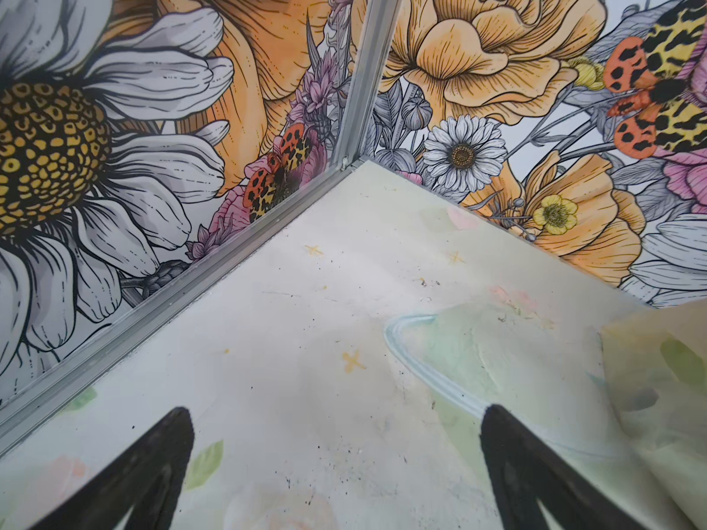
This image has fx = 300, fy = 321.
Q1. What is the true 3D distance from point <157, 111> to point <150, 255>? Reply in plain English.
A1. It comes to 13.2 centimeters.

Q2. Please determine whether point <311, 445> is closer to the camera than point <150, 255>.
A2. yes

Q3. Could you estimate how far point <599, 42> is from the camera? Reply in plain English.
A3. Somewhere near 36.2 centimeters.

